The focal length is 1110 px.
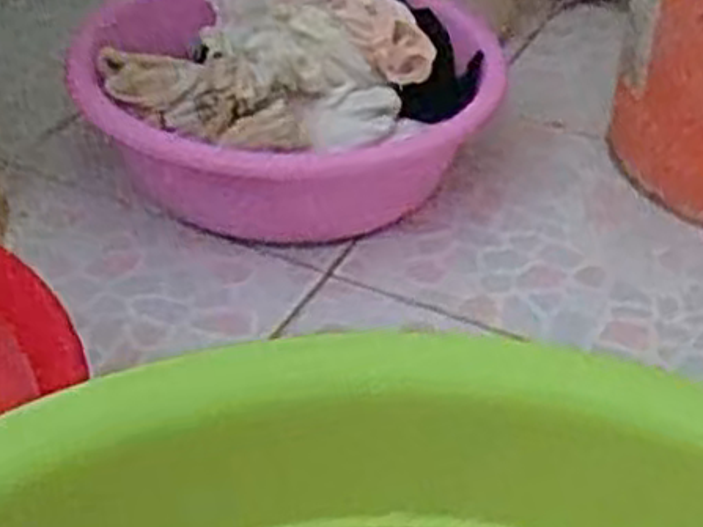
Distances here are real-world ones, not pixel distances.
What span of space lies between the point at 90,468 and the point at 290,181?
0.39 metres

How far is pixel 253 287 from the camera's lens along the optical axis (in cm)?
78.2

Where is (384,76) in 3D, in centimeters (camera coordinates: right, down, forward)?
(2.5, -14.2, 83.9)

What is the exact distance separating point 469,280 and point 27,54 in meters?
0.52

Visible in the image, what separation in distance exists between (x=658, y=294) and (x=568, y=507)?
0.41 m

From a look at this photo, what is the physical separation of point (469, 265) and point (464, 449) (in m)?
0.38

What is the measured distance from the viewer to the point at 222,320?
2.506ft

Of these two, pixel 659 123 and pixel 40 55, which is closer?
pixel 659 123

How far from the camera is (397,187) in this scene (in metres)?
0.81

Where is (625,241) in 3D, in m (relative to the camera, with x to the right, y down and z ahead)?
(0.216, -0.017, 0.874)

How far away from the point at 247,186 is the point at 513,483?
1.218 ft

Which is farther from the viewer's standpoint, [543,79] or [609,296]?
[543,79]

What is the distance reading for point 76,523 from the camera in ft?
1.33

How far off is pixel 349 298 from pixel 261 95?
0.15 meters

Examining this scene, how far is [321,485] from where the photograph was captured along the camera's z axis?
0.44 meters

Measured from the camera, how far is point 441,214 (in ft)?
2.81

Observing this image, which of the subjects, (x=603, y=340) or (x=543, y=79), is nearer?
(x=603, y=340)

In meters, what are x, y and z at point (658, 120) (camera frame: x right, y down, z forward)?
(0.239, -0.112, 0.861)

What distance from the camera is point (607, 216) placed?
904 millimetres

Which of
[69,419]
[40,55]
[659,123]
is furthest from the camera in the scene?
[40,55]

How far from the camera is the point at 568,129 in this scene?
1.03m

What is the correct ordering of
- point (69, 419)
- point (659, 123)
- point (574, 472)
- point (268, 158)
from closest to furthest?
1. point (69, 419)
2. point (574, 472)
3. point (268, 158)
4. point (659, 123)

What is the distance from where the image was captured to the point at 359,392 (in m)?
0.43
